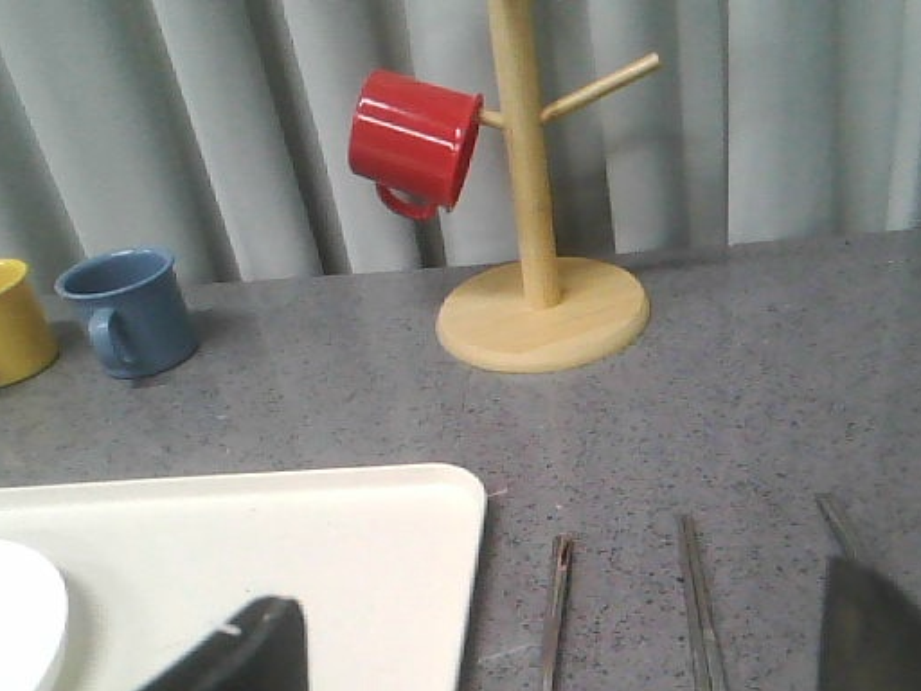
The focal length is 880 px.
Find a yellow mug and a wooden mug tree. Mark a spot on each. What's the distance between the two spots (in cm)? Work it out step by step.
Yellow mug: at (20, 346), depth ~ 61.8 cm
Wooden mug tree: at (540, 314), depth ~ 60.6 cm
Offset in the image plane ~ 36.0 cm
Depth offset = 61.8 - 60.6 = 1.2 cm
Distance = sqrt(offset in the image plane**2 + depth offset**2) = sqrt(36.0**2 + 1.2**2) = 36.0 cm
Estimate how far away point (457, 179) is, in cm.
54.3
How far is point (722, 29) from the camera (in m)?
0.623
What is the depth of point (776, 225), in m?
0.689
